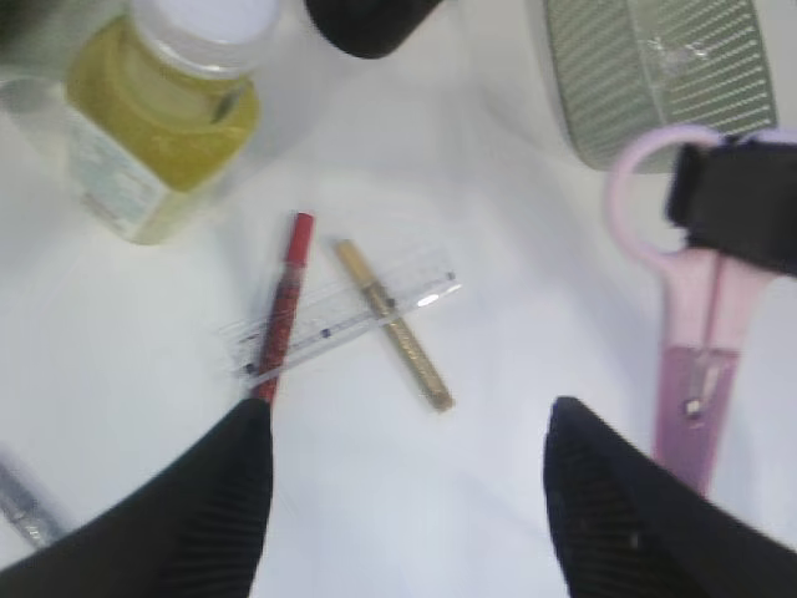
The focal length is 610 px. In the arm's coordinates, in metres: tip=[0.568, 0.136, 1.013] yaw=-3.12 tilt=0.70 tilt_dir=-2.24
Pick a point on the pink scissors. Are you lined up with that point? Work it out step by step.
Pink scissors: pixel (715, 289)
Going straight down, the gripper lands at: (189, 394)
Gap right in the picture ≈ 0.169 m
Gap up in the picture ≈ 0.047 m
Picture right, in the arm's axes = (cos(yaw), sin(yaw)) = (cos(-3.12), sin(-3.12)) = (-1.000, -0.022)
Picture up, in the arm's axes = (-sin(yaw), cos(yaw)) = (0.022, -1.000)
Move = gap right * picture right + gap up * picture up = 0.169 * (-1.000, -0.022) + 0.047 * (0.022, -1.000) = (-0.168, -0.051) m
Target = tip + move = (0.568, 0.136) + (-0.168, -0.051) = (0.400, 0.085) m
Length of the move = sqrt((-0.168)^2 + (-0.051)^2) = 0.176 m
Lined up (within 0.02 m)? 0.176 >= 0.02, so no
